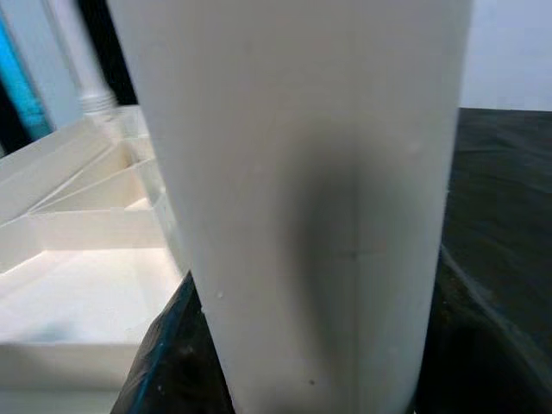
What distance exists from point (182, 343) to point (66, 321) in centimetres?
19.6

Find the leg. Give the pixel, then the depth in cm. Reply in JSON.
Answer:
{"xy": [320, 207], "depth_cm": 5.4}

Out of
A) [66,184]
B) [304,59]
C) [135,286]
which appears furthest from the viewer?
[66,184]

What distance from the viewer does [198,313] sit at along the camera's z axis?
2.47 inches

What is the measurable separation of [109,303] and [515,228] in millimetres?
337

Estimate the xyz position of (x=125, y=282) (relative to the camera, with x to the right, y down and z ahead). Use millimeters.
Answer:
(-106, 55, 243)

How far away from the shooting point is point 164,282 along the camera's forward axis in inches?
9.46

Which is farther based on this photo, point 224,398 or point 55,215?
point 55,215

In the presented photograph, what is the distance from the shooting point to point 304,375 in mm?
56

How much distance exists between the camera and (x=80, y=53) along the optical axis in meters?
0.45

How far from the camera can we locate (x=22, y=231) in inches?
11.10

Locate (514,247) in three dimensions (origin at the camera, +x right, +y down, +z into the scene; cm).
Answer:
(19.8, 3.6, 29.0)

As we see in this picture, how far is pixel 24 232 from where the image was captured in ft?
0.93

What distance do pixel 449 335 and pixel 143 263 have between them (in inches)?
9.45

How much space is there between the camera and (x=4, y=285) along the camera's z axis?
9.59 inches

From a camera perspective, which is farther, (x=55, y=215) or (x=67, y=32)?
(x=67, y=32)

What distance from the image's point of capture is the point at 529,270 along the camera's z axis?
0.877ft
